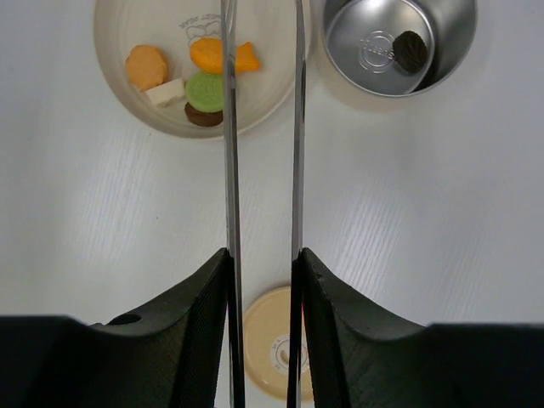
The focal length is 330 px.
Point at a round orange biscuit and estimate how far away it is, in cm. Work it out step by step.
Location: (146, 65)
Endpoints: (139, 45), (153, 86)
Size in the image = sqrt((153 - 139)^2 + (86 - 45)^2) = 43 px
Real size ≈ 3.9 cm
Depth = focal length * real size / size in the image = 330 * 3.9 / 43 = 29.9 cm
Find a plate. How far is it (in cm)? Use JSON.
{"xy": [168, 25], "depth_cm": 31.4}
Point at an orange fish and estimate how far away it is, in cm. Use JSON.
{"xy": [206, 50], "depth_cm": 29.4}
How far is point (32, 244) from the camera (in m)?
0.345
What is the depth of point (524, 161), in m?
0.309
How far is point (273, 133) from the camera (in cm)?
32.1
